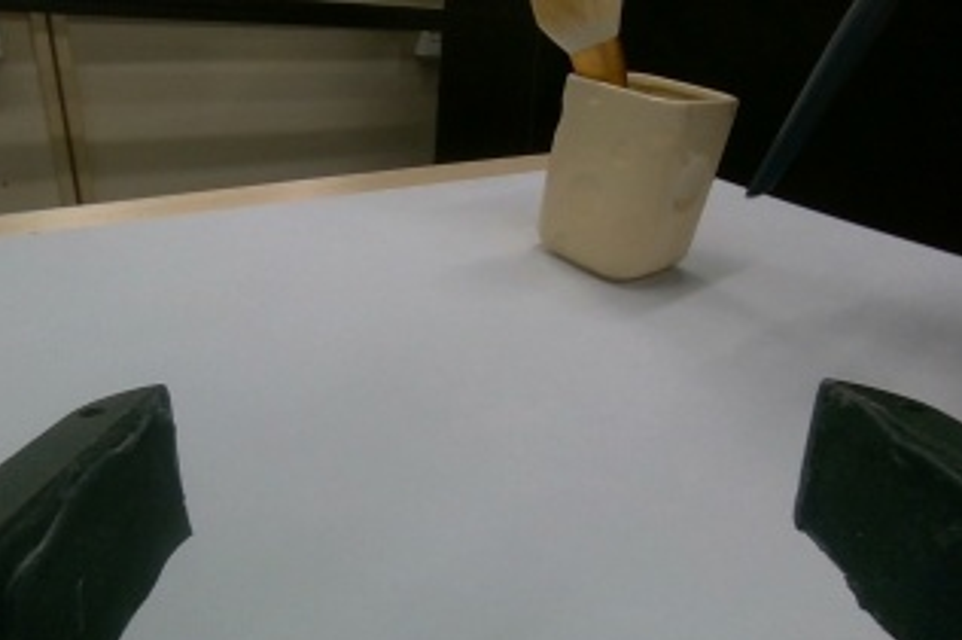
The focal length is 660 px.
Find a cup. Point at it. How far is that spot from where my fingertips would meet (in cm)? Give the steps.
Where the fingertips would meet: pixel (480, 410), depth ≈ 11.4 cm
Cup: pixel (631, 178), depth ≈ 37.1 cm
Ahead = object depth - fingertip depth = 37.1 - 11.4 = 25.7 cm
Right of the fingertips ≈ 10.7 cm
Down from the fingertips ≈ -11.3 cm
Total distance = √(ahead² + right² + down²) = √(25.7² + 10.7² + (-11.3)²) = 30.0 cm
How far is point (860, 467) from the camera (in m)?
0.081
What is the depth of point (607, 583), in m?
0.210
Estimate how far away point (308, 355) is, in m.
0.302
